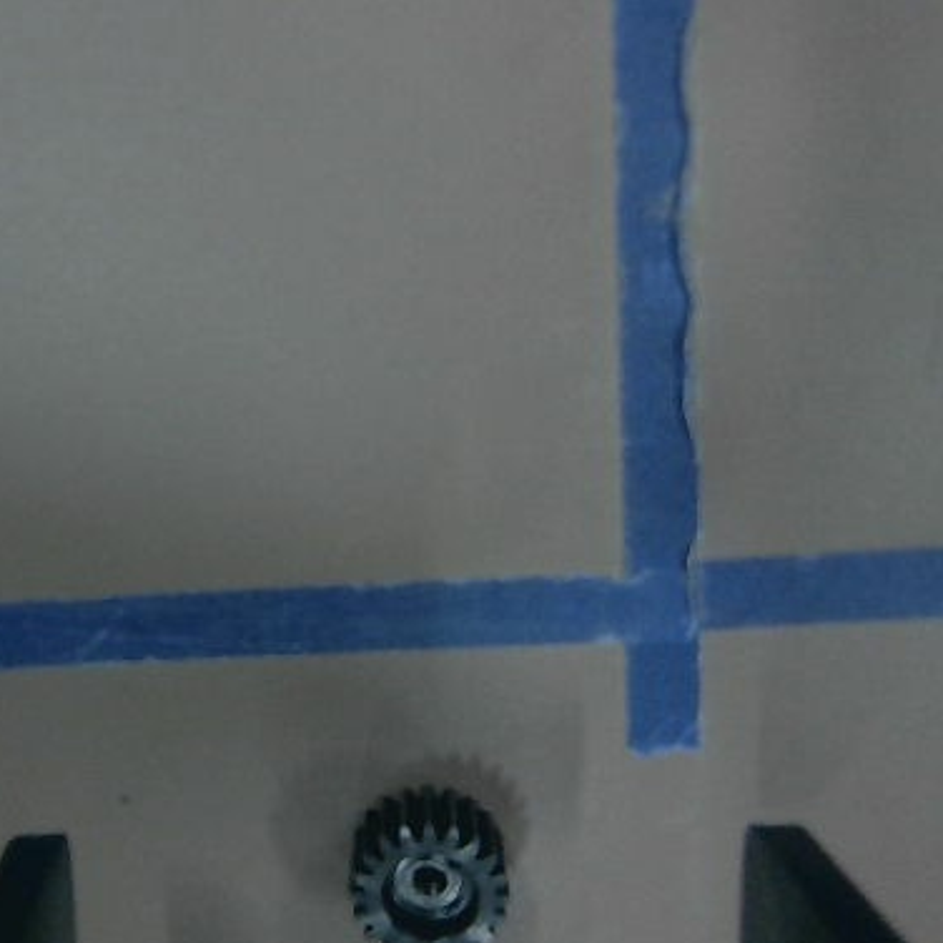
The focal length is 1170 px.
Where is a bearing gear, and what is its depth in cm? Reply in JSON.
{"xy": [430, 884], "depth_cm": 16.9}
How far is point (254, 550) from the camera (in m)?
0.161
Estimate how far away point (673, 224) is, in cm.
14.8
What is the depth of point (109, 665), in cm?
16.6
